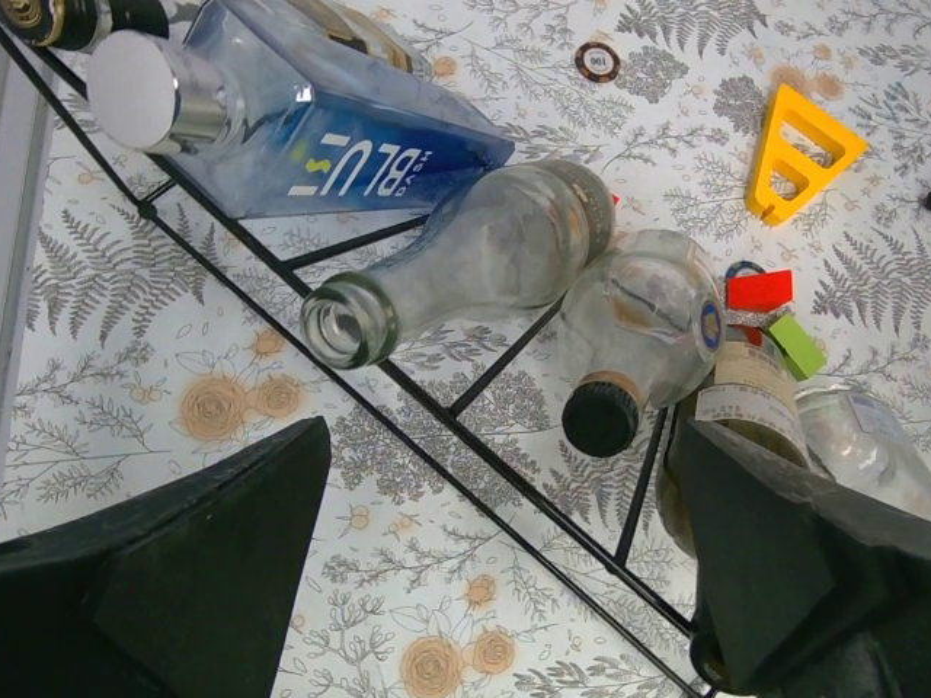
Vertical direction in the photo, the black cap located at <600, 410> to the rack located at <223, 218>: up.
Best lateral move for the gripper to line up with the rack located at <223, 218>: left.
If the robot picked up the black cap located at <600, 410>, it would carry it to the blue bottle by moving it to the left in the frame.
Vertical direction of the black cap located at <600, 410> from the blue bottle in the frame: down
